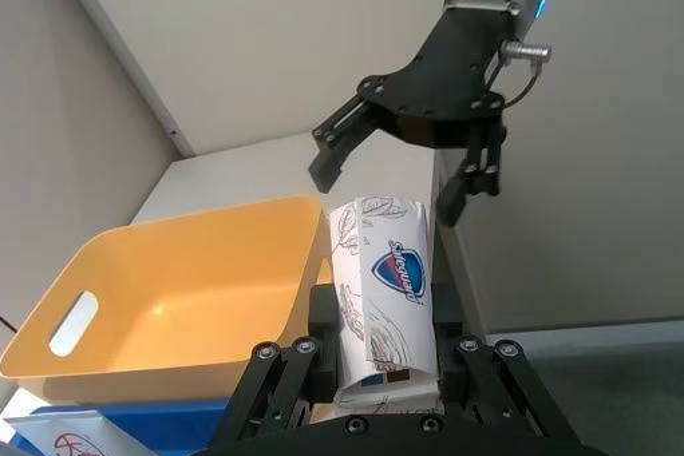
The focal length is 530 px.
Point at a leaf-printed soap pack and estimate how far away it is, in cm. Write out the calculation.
Position in the image: (379, 233)
Edge pixels: (379, 196), (388, 401)
Apparent size = √((388 - 379)² + (401 - 196)²) = 205 px
Real size ≈ 6.4 cm
Depth = focal length · real size / apparent size = 530 · 6.4 / 205 = 16.5 cm
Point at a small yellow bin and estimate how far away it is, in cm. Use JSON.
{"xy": [158, 312], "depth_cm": 65.3}
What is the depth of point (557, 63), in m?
0.806
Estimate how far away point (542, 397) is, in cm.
13.5
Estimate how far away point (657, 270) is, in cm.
107.2
